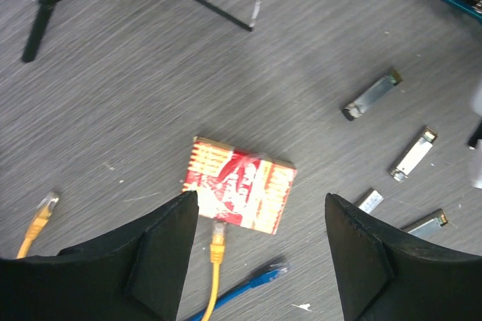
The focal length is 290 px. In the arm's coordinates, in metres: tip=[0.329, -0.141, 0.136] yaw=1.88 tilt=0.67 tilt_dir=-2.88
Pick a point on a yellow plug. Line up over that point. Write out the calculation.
Yellow plug: pixel (47, 205)
Where the gripper would land: (257, 159)
Gap right in the picture ~ -0.190 m
Gap up in the picture ~ -0.043 m
Picture right, in the arm's axes = (cos(yaw), sin(yaw)) = (cos(1.88), sin(1.88)) = (-0.304, 0.953)
Picture up, in the arm's axes = (-sin(yaw), cos(yaw)) = (-0.953, -0.304)
Move = gap right * picture right + gap up * picture up = -0.190 * (-0.304, 0.953) + (-0.043) * (-0.953, -0.304) = (0.099, -0.168) m
Goal = tip + move = (0.329, -0.141) + (0.099, -0.168) = (0.428, -0.309) m
Distance to move = sqrt(0.099**2 + (-0.168)**2) = 0.195 m
Lined up before moving (within 0.02 m)? 0.195 >= 0.02, so no
